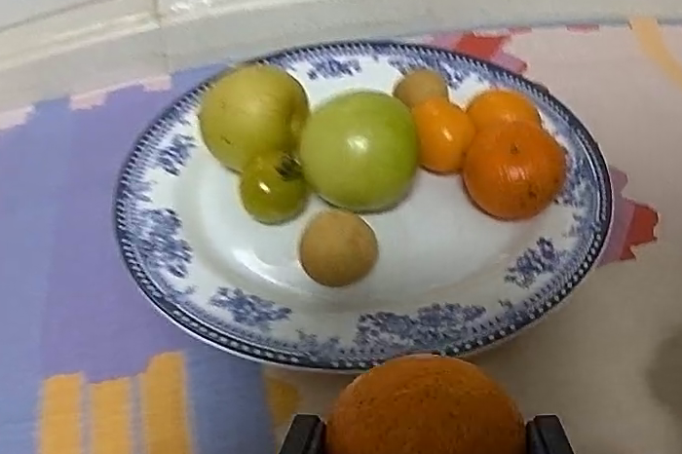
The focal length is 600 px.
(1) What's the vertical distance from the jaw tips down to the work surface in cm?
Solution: 5.0 cm.
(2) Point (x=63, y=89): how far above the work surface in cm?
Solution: 1.7 cm.
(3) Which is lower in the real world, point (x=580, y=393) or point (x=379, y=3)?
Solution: Point (x=580, y=393).
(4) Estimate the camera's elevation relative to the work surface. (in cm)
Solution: 17.1 cm.
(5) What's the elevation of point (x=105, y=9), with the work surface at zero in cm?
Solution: 5.3 cm.
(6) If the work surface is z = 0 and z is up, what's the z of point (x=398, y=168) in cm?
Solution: 2.8 cm.
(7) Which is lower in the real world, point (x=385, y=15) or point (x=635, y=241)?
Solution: Point (x=635, y=241).
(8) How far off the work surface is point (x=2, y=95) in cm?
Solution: 2.5 cm.
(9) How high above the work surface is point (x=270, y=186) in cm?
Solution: 2.3 cm.
